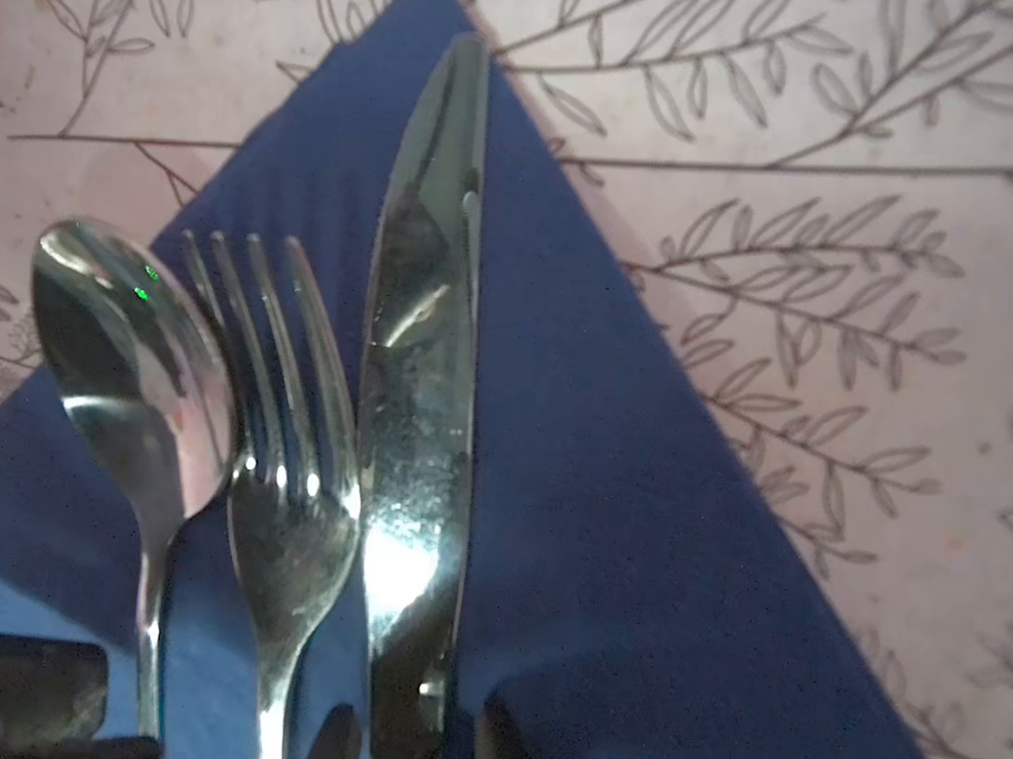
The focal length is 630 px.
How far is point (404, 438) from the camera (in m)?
0.086
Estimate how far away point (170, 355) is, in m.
0.086
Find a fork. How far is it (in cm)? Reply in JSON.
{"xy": [293, 490], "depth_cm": 9.3}
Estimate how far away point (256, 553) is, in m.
0.097
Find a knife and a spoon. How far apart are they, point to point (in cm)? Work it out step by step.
Knife: pixel (424, 255), depth ≈ 8.1 cm
Spoon: pixel (130, 345), depth ≈ 8.7 cm
Offset in the image plane ≈ 4.2 cm
Depth offset = 8.7 - 8.1 = 0.6 cm
Straight-line distance = sqrt(offset in the image plane^2 + depth offset^2) = sqrt(4.2^2 + 0.6^2) = 4.2 cm
